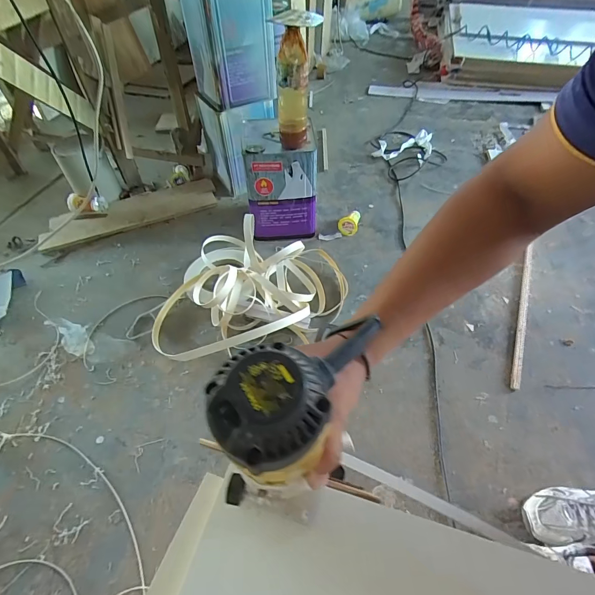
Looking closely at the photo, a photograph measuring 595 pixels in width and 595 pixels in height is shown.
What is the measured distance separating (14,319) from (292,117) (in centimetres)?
105.8

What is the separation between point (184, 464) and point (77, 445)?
0.908 ft

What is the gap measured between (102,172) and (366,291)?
1126 millimetres

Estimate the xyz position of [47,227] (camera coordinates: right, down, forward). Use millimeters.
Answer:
(-995, -280, 1437)

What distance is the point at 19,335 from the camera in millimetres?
1093

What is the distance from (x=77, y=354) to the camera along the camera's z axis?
1.051 meters

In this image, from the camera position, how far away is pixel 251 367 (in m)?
0.218

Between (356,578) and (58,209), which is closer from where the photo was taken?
(356,578)

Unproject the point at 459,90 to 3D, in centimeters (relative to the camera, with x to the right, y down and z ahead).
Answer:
(99.0, -126.6, 221.2)

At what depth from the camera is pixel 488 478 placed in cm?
82.8

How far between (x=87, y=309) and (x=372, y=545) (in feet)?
3.679

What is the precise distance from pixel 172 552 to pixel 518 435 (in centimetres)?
86.1

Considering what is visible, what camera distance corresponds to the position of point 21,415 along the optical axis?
36.83 inches

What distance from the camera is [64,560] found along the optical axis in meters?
0.743

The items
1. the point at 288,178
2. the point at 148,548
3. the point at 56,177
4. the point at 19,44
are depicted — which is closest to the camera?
the point at 148,548

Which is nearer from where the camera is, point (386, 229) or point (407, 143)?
point (386, 229)

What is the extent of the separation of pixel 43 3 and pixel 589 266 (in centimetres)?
195.0

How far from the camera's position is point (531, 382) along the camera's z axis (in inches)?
38.49

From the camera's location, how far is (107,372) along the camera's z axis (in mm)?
1014

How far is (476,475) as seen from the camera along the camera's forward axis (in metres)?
0.834

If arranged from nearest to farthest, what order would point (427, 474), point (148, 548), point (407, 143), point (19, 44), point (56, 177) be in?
point (148, 548)
point (427, 474)
point (19, 44)
point (56, 177)
point (407, 143)

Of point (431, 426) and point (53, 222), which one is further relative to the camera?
point (53, 222)

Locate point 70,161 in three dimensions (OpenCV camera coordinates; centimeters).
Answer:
(-85.4, -51.1, 135.8)
